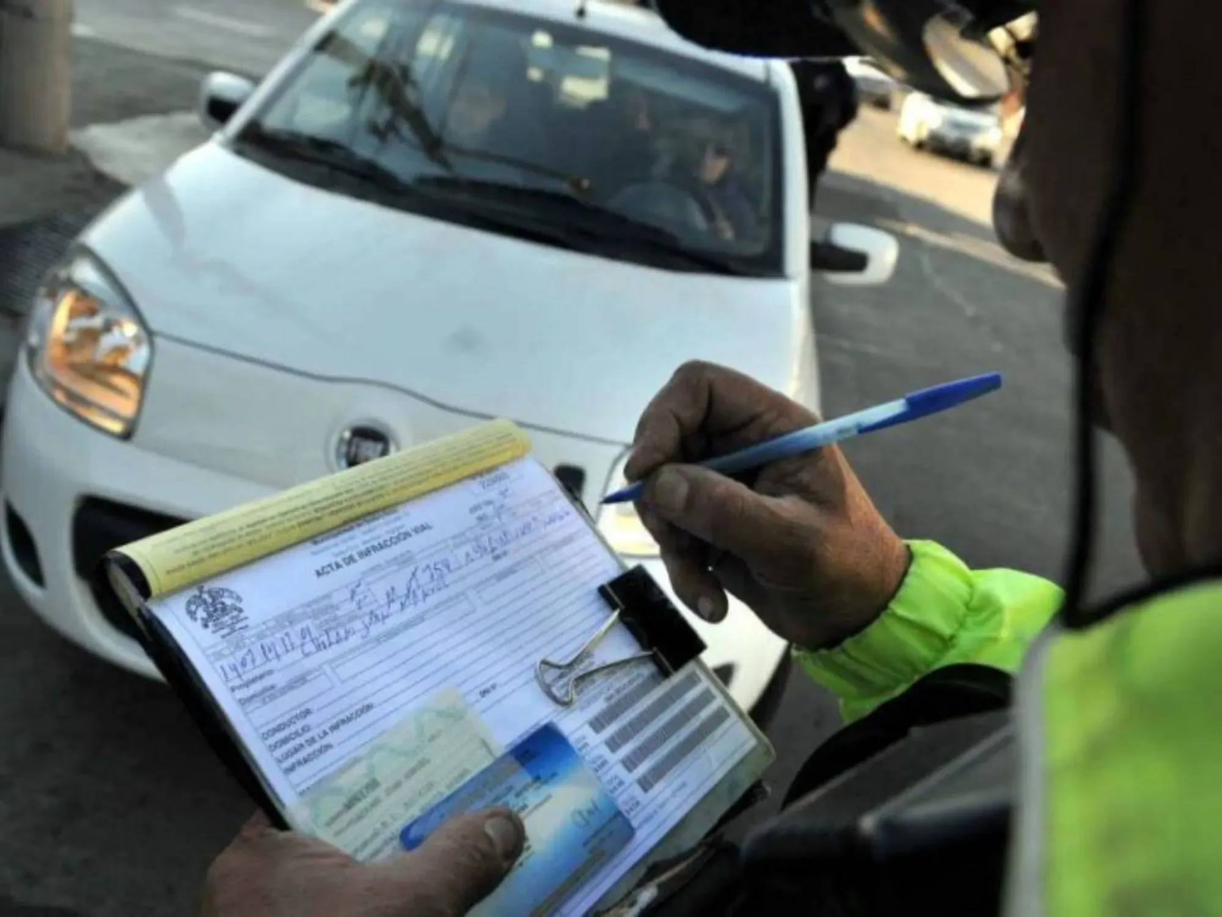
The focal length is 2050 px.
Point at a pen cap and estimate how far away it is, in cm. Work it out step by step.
Location: (940, 398)
Endpoints: (858, 430), (999, 375)
Size in pixels = √((999 - 858)² + (430 - 375)²) = 151 px
Real size ≈ 5.4 cm
Depth = focal length × real size / size in pixels = 2050 × 5.4 / 151 = 73.3 cm
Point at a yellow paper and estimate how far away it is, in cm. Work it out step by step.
Location: (318, 505)
Endpoints: (142, 571), (523, 435)
Size in pixels = √((523 - 142)² + (571 - 435)²) = 405 px
Real size ≈ 12.5 cm
Depth = focal length × real size / size in pixels = 2050 × 12.5 / 405 = 63.3 cm
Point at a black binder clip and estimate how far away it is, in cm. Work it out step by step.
Location: (641, 626)
Endpoints: (540, 686), (676, 607)
Size in pixels = √((676 - 540)² + (686 - 607)²) = 157 px
Real size ≈ 5.2 cm
Depth = focal length × real size / size in pixels = 2050 × 5.2 / 157 = 67.9 cm
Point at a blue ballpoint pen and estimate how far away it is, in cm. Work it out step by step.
Location: (841, 428)
Endpoints: (602, 501), (998, 380)
Size in pixels = √((998 - 602)² + (501 - 380)²) = 414 px
Real size ≈ 14.6 cm
Depth = focal length × real size / size in pixels = 2050 × 14.6 / 414 = 72.3 cm
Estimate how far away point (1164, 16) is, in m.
0.46
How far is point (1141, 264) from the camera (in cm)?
46.1
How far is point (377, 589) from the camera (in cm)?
63.5
